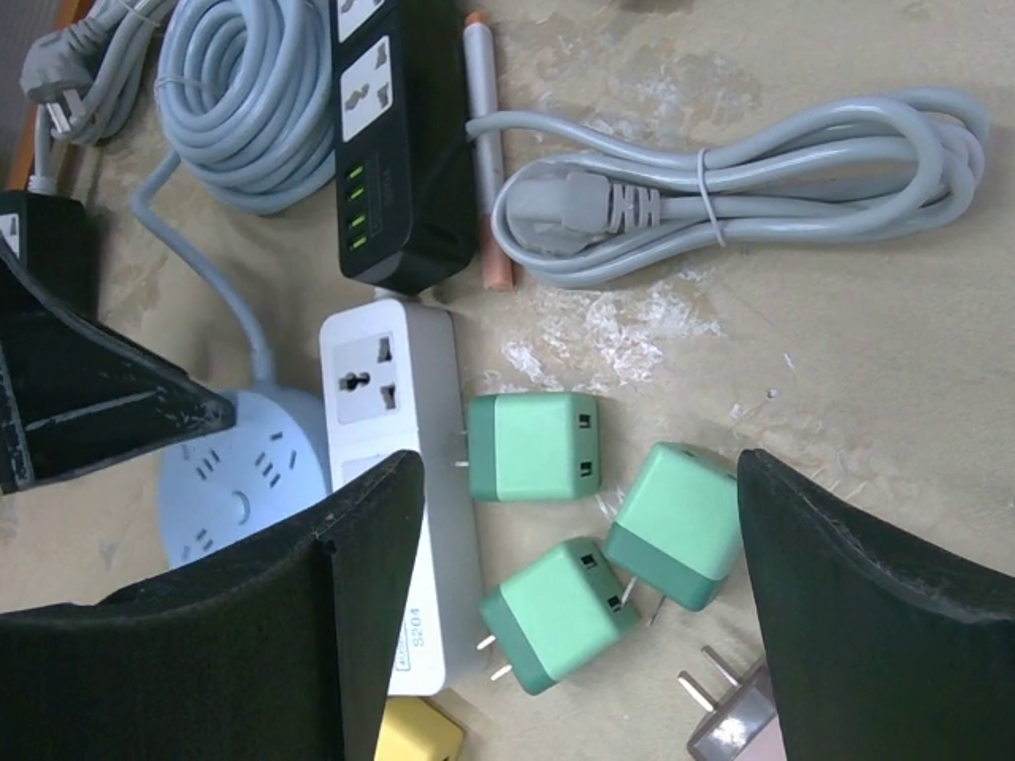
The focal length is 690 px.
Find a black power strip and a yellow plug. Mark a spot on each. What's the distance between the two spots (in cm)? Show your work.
Black power strip: pixel (398, 70), depth ~ 26.9 cm
Yellow plug: pixel (432, 733), depth ~ 28.0 cm
Gap across the image ~ 26.6 cm
Depth gap = 28.0 - 26.9 = 1.1 cm
Total distance = sqrt(gap across the image**2 + depth gap**2) = sqrt(26.6**2 + 1.1**2) = 26.6 cm
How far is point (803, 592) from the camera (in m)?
0.10
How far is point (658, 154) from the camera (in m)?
0.24
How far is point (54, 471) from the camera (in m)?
0.26
